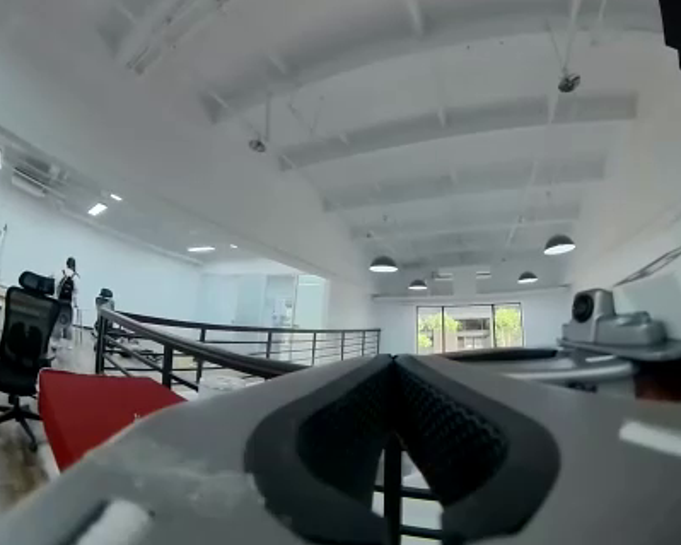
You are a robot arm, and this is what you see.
pixel (374, 241) distance from viewpoint: 6.20 metres
measured depth of pixel (207, 301): 6.37 metres
sensor-to-pixel (229, 52) distance: 1.93 metres
pixel (596, 118) z-depth: 1.90 metres
